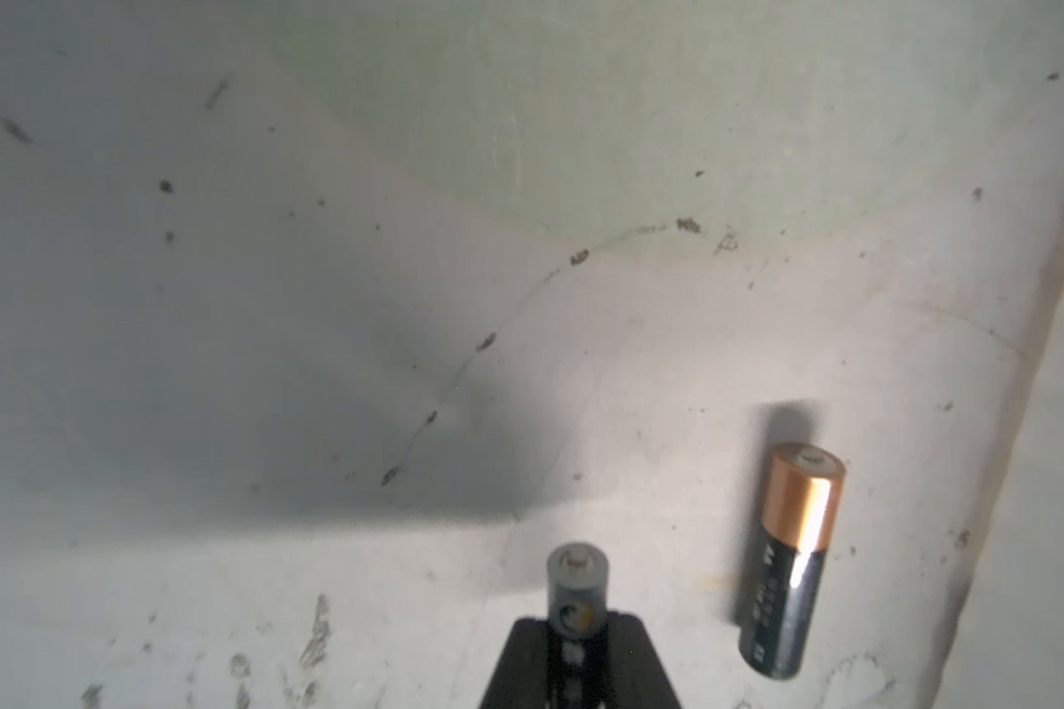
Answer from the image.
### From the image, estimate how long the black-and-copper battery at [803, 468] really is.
2.0 inches.

